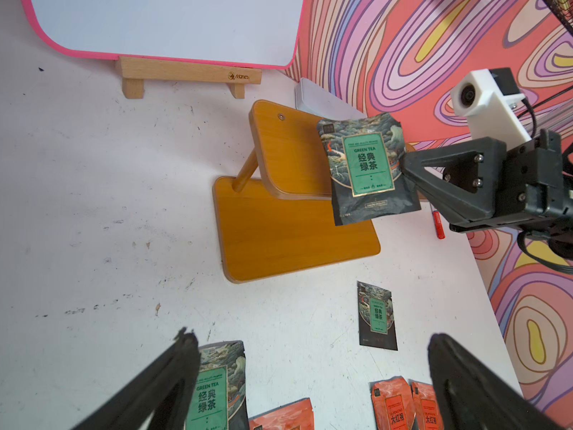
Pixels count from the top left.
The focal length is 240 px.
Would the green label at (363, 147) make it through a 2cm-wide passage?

No

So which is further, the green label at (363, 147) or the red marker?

The red marker

